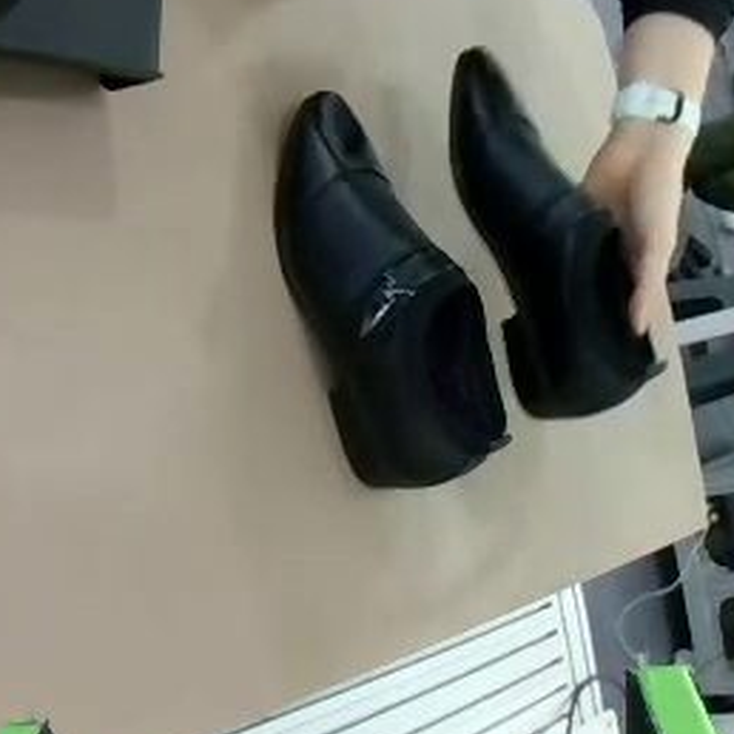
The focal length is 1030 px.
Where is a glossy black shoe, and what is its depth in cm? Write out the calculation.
Pixel: (394, 311)
Endpoints: (315, 94), (447, 479)
Apparent size = sqrt((447 - 315)^2 + (479 - 94)^2) = 407 px
Physical size ≈ 26.9 cm
Depth = focal length * physical size / apparent size = 1030 * 26.9 / 407 = 68.1 cm
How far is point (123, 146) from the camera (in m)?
0.585
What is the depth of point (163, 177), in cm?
60.3
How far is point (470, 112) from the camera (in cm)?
71.8
